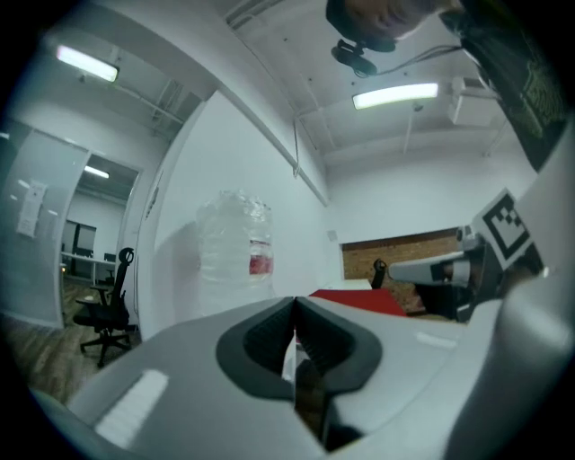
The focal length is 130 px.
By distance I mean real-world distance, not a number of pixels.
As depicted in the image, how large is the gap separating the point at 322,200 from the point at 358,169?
1.076 m

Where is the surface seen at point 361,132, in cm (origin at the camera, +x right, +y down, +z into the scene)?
(118.6, -162.2, 181.1)

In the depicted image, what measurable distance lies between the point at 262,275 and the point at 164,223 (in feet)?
1.237

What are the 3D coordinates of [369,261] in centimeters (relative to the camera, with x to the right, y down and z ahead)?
(142.6, 57.9, 219.4)

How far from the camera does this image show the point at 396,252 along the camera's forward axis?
200.5 cm

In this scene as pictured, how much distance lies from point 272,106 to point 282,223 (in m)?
1.175

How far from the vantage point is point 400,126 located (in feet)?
4.902

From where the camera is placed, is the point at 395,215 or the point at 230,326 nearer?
the point at 230,326

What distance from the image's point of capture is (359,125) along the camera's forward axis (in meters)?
1.689

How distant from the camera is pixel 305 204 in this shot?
1.547m

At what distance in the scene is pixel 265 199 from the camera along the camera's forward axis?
34.87 inches

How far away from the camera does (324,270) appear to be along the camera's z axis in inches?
75.14

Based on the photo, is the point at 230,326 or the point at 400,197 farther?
the point at 400,197

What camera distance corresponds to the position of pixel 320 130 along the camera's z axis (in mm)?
1881

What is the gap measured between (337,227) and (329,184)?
0.908 meters

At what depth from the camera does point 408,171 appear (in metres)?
1.912

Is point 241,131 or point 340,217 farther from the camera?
point 340,217

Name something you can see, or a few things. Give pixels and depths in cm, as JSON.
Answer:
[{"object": "big bottle", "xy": [236, 238], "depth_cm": 35.1}]
